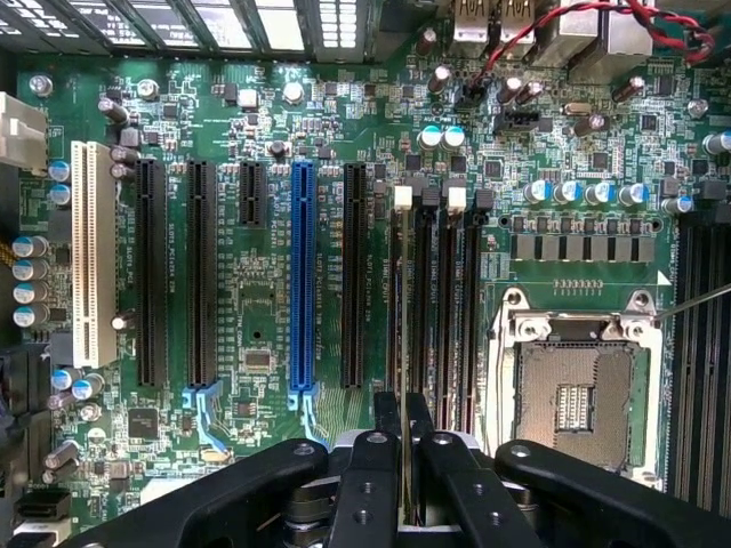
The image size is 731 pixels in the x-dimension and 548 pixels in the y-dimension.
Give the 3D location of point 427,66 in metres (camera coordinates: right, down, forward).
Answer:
(0.026, -0.088, 0.185)

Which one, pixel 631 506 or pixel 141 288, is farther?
pixel 141 288

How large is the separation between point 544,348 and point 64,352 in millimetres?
196

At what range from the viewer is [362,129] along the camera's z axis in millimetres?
185

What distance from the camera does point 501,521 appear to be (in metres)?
0.075

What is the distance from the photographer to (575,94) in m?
0.188

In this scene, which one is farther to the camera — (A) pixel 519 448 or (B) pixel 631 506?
(A) pixel 519 448

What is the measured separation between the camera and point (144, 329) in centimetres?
17.8

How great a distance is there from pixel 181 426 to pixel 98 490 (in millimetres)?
44

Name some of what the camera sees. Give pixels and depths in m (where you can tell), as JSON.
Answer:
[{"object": "ram", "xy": [402, 474]}, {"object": "motherboard", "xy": [251, 298], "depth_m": 0.186}, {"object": "processor socket", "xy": [576, 400], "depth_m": 0.192}]

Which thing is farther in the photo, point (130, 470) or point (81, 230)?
point (130, 470)

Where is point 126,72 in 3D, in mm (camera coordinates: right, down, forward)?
(-96, -84, 180)

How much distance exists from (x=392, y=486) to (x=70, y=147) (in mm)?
181

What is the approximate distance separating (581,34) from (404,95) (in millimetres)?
67

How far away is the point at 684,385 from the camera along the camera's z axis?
0.191 meters

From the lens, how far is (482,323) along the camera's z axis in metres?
0.190

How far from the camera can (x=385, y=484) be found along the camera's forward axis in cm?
8.7

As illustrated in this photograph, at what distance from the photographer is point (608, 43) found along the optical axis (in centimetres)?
15.9
